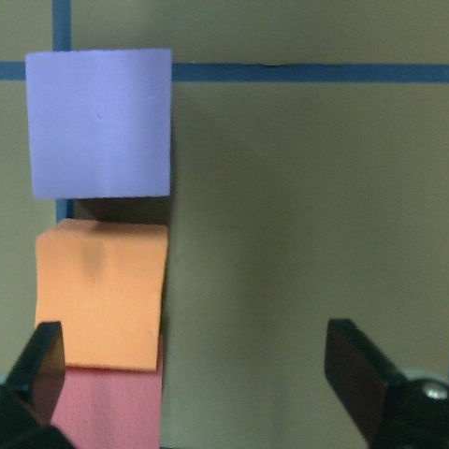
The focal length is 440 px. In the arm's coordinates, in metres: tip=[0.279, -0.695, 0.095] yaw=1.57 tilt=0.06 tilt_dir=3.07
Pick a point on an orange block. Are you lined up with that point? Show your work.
Orange block: at (100, 270)
Going straight down, the gripper lands at: (186, 269)
Offset right in the picture ≈ -0.039 m
Offset up in the picture ≈ 0.013 m
Picture right, in the arm's axes = (cos(yaw), sin(yaw)) = (cos(1.57), sin(1.57)) = (0.001, 1.000)
Picture up, in the arm's axes = (-sin(yaw), cos(yaw)) = (-1.000, 0.001)
Move = offset right × picture right + offset up × picture up = -0.039 × (0.001, 1.000) + 0.013 × (-1.000, 0.001) = (-0.013, -0.039) m
Target = tip + move = (0.279, -0.695) + (-0.013, -0.039) = (0.266, -0.734) m
Distance to move = √((-0.013)² + (-0.039)²) = 0.041 m
Lined up (within 0.02 m)? 0.041 ≥ 0.02, so no
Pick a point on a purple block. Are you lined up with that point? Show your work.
Purple block: at (97, 103)
Going straight down, the gripper lands at: (186, 269)
Offset right in the picture ≈ -0.036 m
Offset up in the picture ≈ 0.084 m
Picture right, in the arm's axes = (cos(yaw), sin(yaw)) = (cos(1.57), sin(1.57)) = (0.001, 1.000)
Picture up, in the arm's axes = (-sin(yaw), cos(yaw)) = (-1.000, 0.001)
Move = offset right × picture right + offset up × picture up = -0.036 × (0.001, 1.000) + 0.084 × (-1.000, 0.001) = (-0.084, -0.036) m
Target = tip + move = (0.279, -0.695) + (-0.084, -0.036) = (0.195, -0.731) m
Distance to move = √((-0.084)² + (-0.036)²) = 0.091 m
Lined up (within 0.02 m)? 0.091 ≥ 0.02, so no
